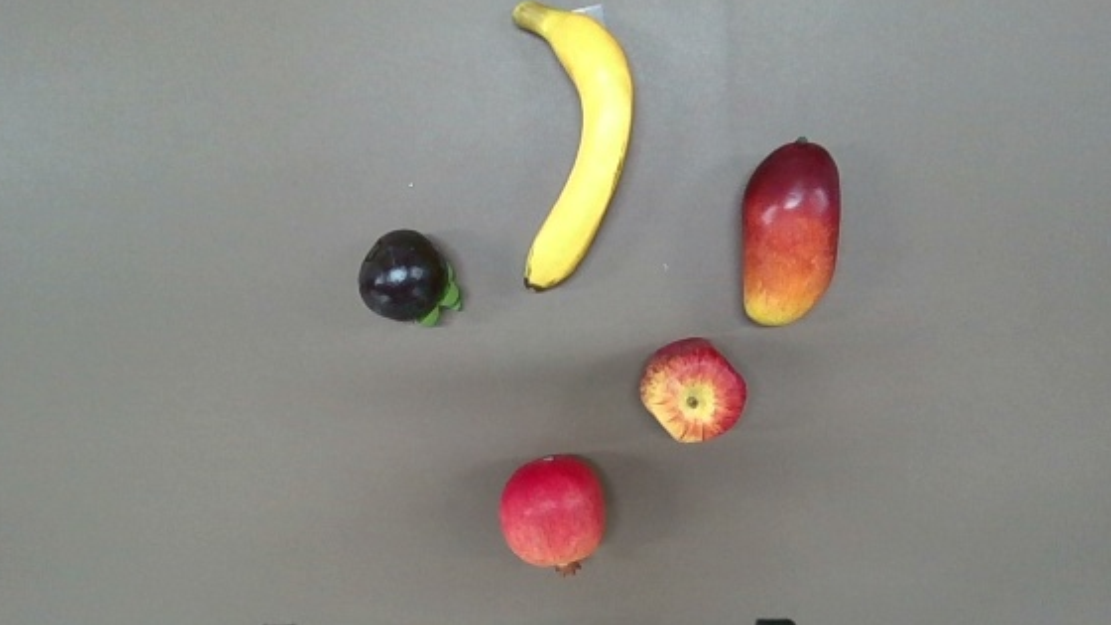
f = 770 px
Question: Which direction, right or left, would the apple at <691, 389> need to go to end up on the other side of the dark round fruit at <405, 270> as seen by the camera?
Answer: left

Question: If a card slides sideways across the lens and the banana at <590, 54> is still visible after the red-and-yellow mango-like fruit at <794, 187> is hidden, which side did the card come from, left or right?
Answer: right

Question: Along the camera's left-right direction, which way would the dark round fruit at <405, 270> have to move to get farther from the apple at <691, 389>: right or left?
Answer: left

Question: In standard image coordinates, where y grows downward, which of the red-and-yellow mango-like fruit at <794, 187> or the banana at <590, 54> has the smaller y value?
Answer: the banana

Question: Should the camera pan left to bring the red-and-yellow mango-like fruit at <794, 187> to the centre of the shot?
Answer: no

